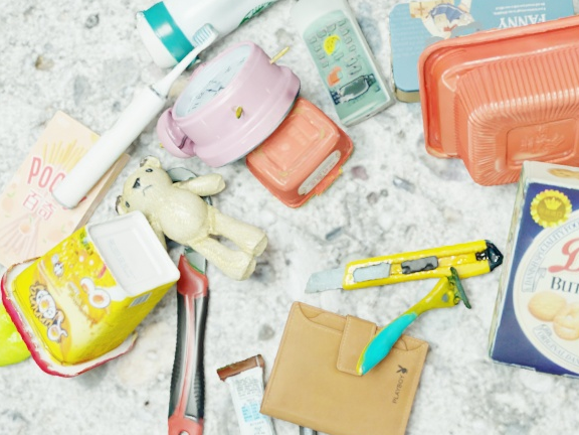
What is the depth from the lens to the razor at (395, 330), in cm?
82.1
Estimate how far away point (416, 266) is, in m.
0.852
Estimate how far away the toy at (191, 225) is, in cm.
85.0
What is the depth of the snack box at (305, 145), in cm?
85.9
